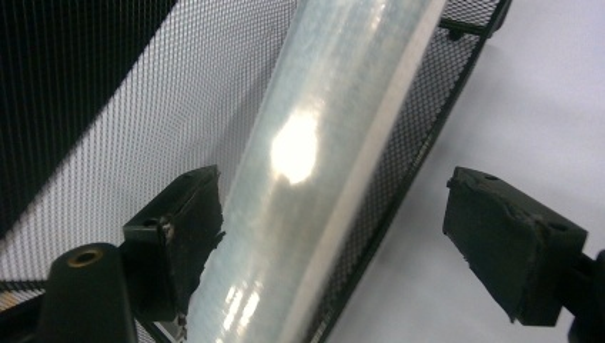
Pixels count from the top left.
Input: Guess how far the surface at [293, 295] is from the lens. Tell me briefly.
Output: Roughly 13.8 cm from the viewpoint.
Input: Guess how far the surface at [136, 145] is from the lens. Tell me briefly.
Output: Roughly 29.5 cm from the viewpoint.
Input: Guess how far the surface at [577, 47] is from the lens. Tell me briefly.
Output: Roughly 19.5 cm from the viewpoint.
